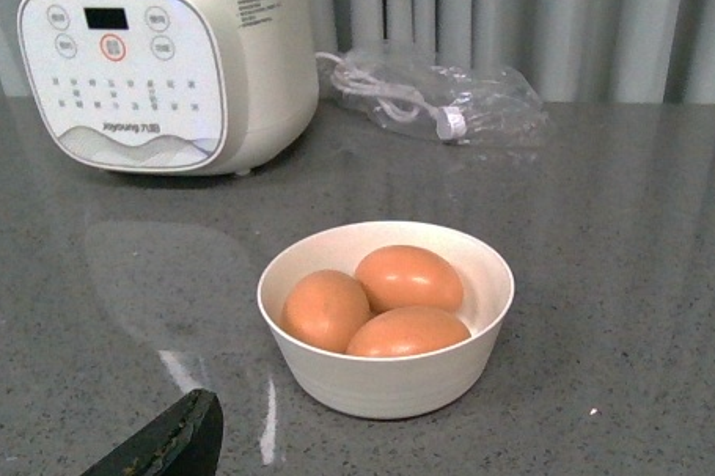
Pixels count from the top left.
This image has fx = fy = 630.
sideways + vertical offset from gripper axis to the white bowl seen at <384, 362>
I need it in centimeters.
Left by 1.9 centimeters and down by 8.3 centimeters
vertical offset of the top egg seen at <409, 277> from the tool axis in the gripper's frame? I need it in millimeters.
Down by 89 millimeters
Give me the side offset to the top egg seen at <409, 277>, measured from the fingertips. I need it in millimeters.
Left by 10 millimeters
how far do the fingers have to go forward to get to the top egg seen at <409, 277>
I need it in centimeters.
18.9 centimeters
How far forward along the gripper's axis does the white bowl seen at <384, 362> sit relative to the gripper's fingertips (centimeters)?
11.6 centimeters
